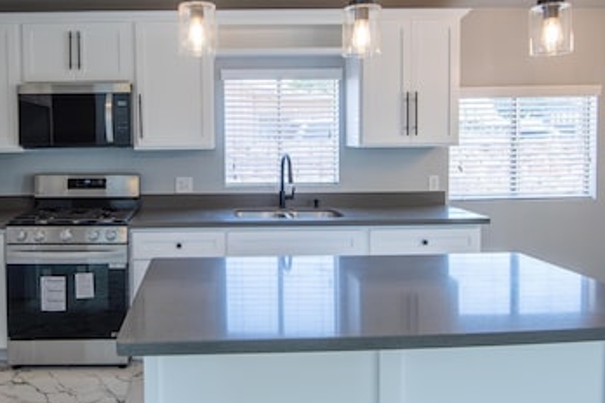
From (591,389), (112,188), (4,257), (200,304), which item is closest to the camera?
(200,304)

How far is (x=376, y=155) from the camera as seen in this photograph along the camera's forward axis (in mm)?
3807

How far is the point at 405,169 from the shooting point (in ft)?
12.7

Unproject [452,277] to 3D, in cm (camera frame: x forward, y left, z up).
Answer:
(195, -54, -27)

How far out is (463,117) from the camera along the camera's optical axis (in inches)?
158

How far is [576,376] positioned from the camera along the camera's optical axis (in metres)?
1.84

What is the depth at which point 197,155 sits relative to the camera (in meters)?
3.52

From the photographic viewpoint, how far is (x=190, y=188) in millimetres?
3536

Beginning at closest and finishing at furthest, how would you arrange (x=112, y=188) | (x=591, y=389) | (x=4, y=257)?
(x=591, y=389), (x=4, y=257), (x=112, y=188)

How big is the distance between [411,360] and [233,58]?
2511mm

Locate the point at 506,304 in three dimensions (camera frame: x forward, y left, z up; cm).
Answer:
(165, -61, -31)

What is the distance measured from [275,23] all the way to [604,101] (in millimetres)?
2751

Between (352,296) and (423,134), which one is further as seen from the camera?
(423,134)

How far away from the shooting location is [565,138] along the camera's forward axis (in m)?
4.20

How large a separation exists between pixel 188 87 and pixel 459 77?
2064mm

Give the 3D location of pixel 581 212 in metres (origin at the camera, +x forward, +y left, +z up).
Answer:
(4.28, -2.15, -0.06)

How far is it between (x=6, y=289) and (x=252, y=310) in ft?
7.08

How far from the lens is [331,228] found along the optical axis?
311 centimetres

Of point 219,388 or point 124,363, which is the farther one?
point 124,363

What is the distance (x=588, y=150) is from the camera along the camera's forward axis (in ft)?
14.0

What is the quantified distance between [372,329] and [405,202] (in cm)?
261

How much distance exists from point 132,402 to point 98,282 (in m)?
0.72
